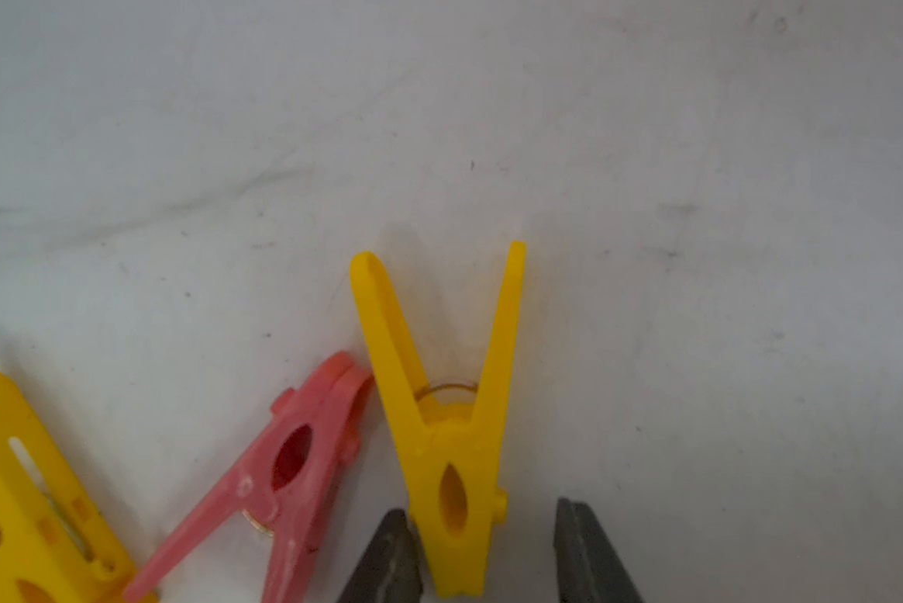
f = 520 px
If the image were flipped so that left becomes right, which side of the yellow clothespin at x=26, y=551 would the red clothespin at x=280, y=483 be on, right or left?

Left.

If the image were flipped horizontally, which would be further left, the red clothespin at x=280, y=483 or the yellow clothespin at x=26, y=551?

The red clothespin.

